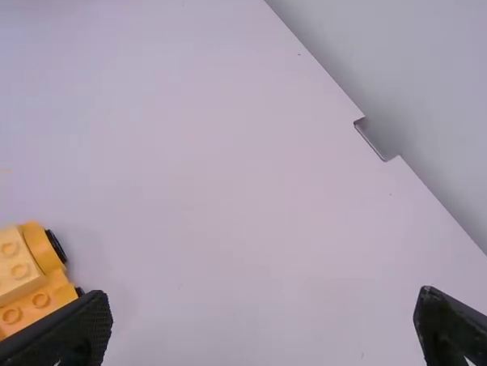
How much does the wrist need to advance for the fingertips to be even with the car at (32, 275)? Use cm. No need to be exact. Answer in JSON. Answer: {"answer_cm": 8}
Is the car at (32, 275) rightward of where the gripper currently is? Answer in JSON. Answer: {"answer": false}
